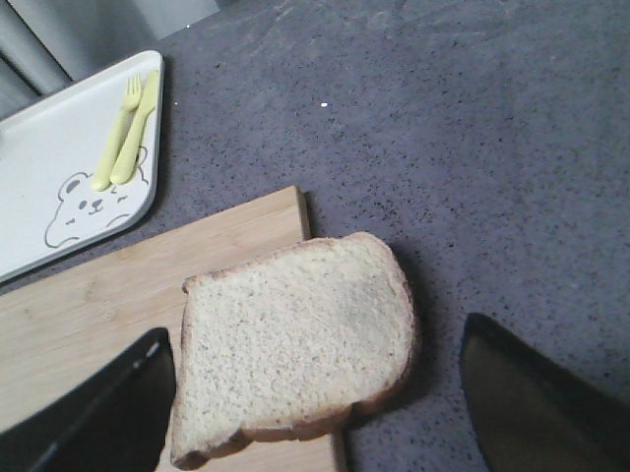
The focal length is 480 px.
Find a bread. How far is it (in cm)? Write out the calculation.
Pixel: (298, 336)
Endpoints: (260, 258), (306, 439)
Size in pixels = √((306 - 260)² + (439 - 258)²) = 187 px
Physical size ≈ 10.6 cm
Depth = focal length × physical size / size in pixels = 480 × 10.6 / 187 = 27.2 cm
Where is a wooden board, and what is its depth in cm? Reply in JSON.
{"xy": [66, 324], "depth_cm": 35.7}
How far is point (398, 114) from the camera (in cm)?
37.4
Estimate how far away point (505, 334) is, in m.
0.101
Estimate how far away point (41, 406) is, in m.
0.322
